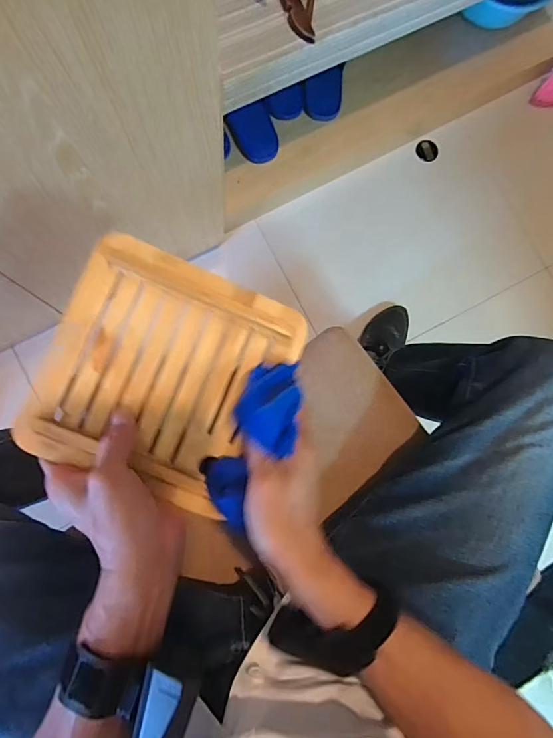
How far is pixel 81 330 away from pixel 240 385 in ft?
0.443

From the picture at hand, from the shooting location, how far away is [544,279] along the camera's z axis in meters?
1.020

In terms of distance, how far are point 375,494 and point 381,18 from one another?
63.3 centimetres

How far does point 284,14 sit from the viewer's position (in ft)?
1.857

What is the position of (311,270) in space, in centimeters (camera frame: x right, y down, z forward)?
(8.3, -23.4, 102.2)

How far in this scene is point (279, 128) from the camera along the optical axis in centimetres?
93.1

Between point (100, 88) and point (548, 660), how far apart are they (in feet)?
4.585

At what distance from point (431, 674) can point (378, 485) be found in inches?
7.81

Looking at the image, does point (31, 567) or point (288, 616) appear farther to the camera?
point (31, 567)

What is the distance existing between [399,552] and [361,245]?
78.5 cm

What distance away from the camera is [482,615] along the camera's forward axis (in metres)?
0.395

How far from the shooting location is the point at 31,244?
23.55 inches

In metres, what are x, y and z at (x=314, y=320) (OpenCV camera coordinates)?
(0.090, -0.117, 1.025)

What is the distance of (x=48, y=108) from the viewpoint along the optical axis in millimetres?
416

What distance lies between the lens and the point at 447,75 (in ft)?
3.442

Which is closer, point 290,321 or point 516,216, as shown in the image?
point 290,321

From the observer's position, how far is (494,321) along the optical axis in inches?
40.81

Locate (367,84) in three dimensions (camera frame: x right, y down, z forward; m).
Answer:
(0.209, -0.655, 0.985)

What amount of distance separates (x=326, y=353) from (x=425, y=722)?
36.2 cm

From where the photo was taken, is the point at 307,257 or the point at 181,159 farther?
the point at 307,257

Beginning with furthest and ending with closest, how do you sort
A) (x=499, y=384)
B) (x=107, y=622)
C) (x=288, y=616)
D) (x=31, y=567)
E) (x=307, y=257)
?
(x=307, y=257)
(x=499, y=384)
(x=31, y=567)
(x=288, y=616)
(x=107, y=622)

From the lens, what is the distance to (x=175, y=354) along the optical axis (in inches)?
13.93

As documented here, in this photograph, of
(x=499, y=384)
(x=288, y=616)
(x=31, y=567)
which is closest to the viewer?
(x=288, y=616)
